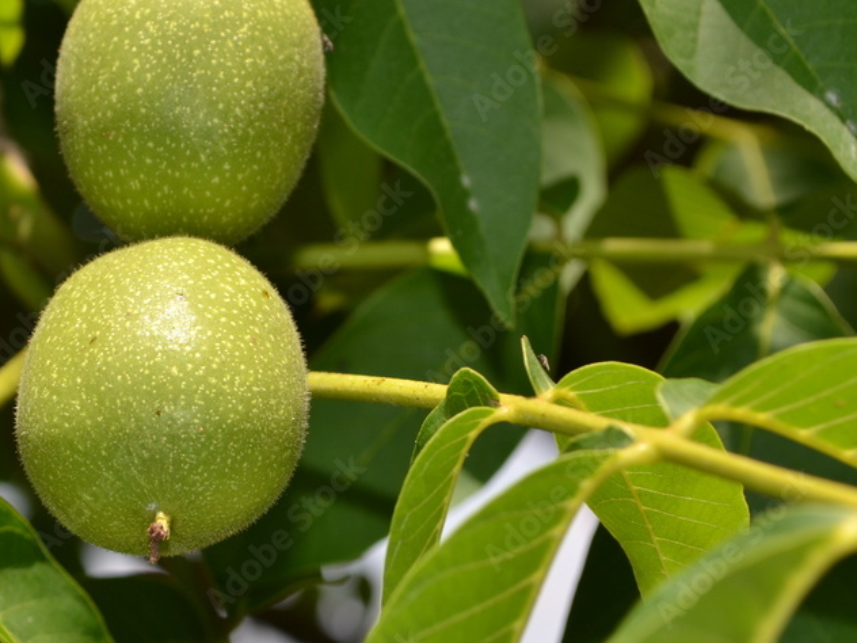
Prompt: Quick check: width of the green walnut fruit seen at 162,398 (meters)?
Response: Just about 0.040 m.

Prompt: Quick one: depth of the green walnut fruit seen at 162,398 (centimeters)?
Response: Estimated at 25.8 cm.

